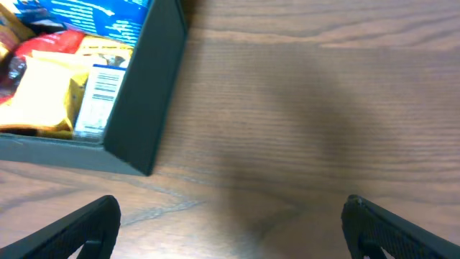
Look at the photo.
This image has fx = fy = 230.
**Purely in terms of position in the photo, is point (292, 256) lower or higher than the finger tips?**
Lower

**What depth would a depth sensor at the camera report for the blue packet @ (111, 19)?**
212 mm

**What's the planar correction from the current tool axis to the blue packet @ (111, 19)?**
Left by 108 mm and up by 74 mm

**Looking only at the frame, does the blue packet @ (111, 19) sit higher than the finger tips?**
Yes

